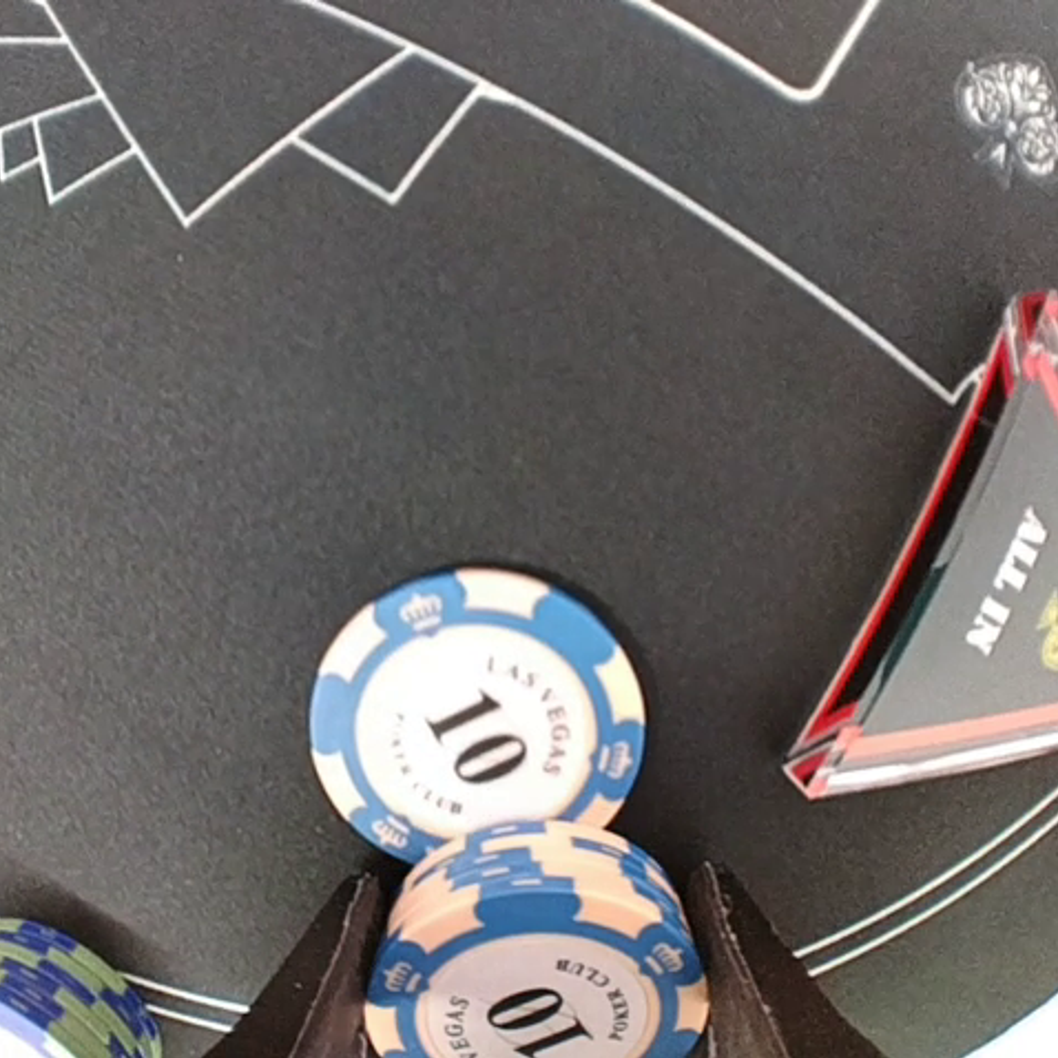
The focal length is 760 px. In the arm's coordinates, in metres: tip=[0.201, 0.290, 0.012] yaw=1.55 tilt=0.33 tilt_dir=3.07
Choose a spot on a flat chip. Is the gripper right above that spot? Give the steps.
Flat chip: at (479, 713)
Going straight down, the gripper lands at: (534, 912)
Gap right in the image ≈ -0.007 m
Gap up in the image ≈ 0.031 m
Image right, in the arm's axes = (cos(yaw), sin(yaw)) = (cos(1.55), sin(1.55)) = (0.021, 1.000)
Image up, in the arm's axes = (-sin(yaw), cos(yaw)) = (-1.000, 0.021)
Move = gap right × image right + gap up × image up = -0.007 × (0.021, 1.000) + 0.031 × (-1.000, 0.021) = (-0.031, -0.006) m
New position = tip + move = (0.201, 0.290) + (-0.031, -0.006) = (0.170, 0.284) m
Length of the move = √((-0.031)² + (-0.006)²) = 0.032 m
Lined up (within 0.02 m)? 0.032 ≥ 0.02, so no
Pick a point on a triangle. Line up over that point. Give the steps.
Triangle: at (1010, 587)
Going straight down, the gripper lands at: (534, 912)
Gap right in the image ≈ 0.059 m
Gap up in the image ≈ 0.045 m
Image right, in the arm's axes = (cos(yaw), sin(yaw)) = (cos(1.55), sin(1.55)) = (0.021, 1.000)
Image up, in the arm's axes = (-sin(yaw), cos(yaw)) = (-1.000, 0.021)
Move = gap right × image right + gap up × image up = 0.059 × (0.021, 1.000) + 0.045 × (-1.000, 0.021) = (-0.044, 0.060) m
New position = tip + move = (0.201, 0.290) + (-0.044, 0.060) = (0.157, 0.350) m
Length of the move = √((-0.044)² + 0.060²) = 0.074 m
Already lined up (within 0.02 m)? 0.074 ≥ 0.02, so no
